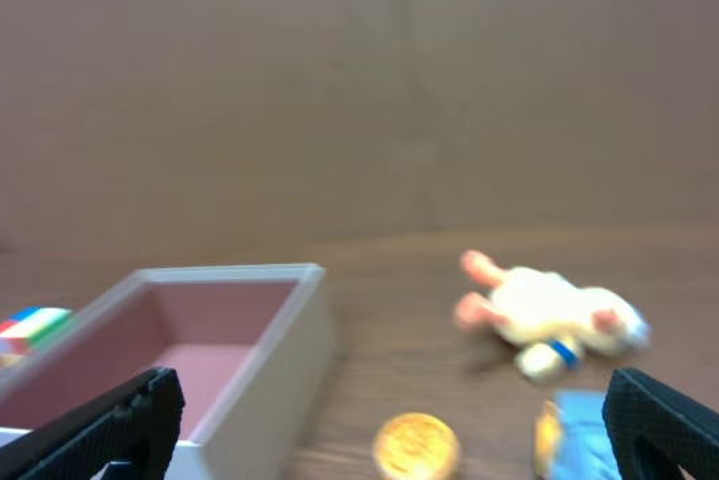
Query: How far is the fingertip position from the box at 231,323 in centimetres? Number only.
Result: 38.6
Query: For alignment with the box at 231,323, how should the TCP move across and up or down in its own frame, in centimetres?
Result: 15.8 to the left / 19.7 down
